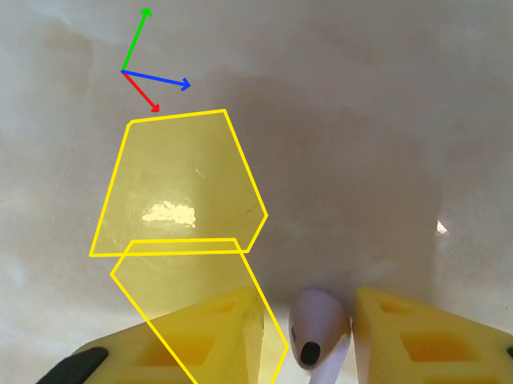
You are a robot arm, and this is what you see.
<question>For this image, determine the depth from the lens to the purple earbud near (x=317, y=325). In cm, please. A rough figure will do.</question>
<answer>roughly 9 centimeters</answer>
